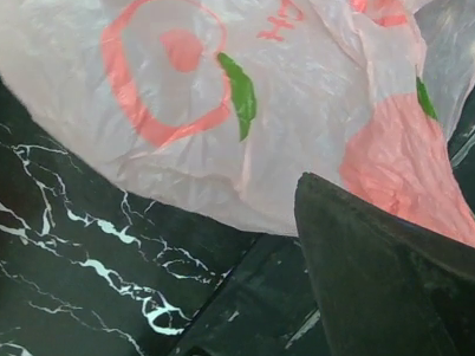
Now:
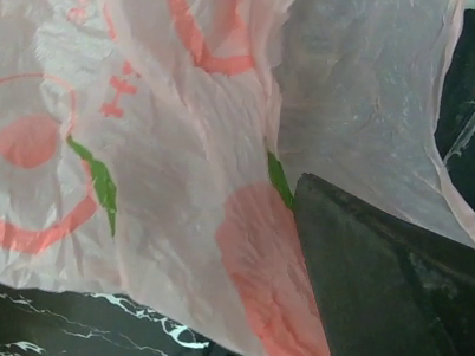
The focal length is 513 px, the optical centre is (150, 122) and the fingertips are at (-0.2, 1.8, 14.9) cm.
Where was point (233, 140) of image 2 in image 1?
[393, 61]
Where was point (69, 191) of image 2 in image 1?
[202, 100]
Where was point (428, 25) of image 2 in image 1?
[461, 60]
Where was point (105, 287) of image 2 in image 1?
[219, 184]
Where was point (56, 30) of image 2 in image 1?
out of view
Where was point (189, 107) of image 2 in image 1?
[360, 32]
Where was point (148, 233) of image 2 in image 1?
[280, 138]
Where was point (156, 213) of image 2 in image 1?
[293, 122]
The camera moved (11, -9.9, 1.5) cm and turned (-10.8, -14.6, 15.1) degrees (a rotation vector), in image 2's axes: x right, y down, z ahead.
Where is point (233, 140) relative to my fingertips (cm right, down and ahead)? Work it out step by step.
Same point in image 1: (393, 61)
Lens distortion: small
With the camera's turn undone = (393, 61) rotated by (10.8, 14.6, -15.1) degrees = (554, -158)
Shift in x = 554 - 233 = 321 px
Pixels from centre = 554 - 150 = 404 px
Depth = (focal length · move right - pixels from centre · move ahead) / shift = (513 · 11 - 404 · 1.5) / 321 = (5643 - 606) / 321 = 5037 / 321 = 15.7 cm
Right of the camera = (x - centre x) · depth / focal length = (233 - 150) · 15.7 / 513 = 2.5 cm
Down from the camera = (y - centre y) · depth / focal length = (140 - 122) · 15.7 / 513 = 0.6 cm
Offset = (right, down, depth) - fingertips = (2.5, 0.6, 15.7) - (-0.2, 1.8, 14.9) = (2.7, -1.2, 0.8) cm
Between the fingers? maybe
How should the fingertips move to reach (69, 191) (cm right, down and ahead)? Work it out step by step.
Same point in image 1: (202, 100)
Lens distortion: small
With the camera's turn undone = (202, 100) rotated by (10.8, 14.6, -15.1) degrees = (321, -35)
Shift in x = 321 - 69 = 252 px
Pixels from centre = 321 - 150 = 171 px
Depth = (focal length · move right - pixels from centre · move ahead) / shift = (513 · 11 - 171 · 1.5) / 252 = (5643 - 256.5) / 252 = 5386.5 / 252 = 21.4 cm
Right of the camera = (x - centre x) · depth / focal length = (69 - 150) · 21.4 / 513 = -3.4 cm
Down from the camera = (y - centre y) · depth / focal length = (191 - 122) · 21.4 / 513 = 2.9 cm
Offset = (right, down, depth) - fingertips = (-3.4, 2.9, 21.4) - (-0.2, 1.8, 14.9) = (-3.2, 1.1, 6.5) cm
Between the fingers? no
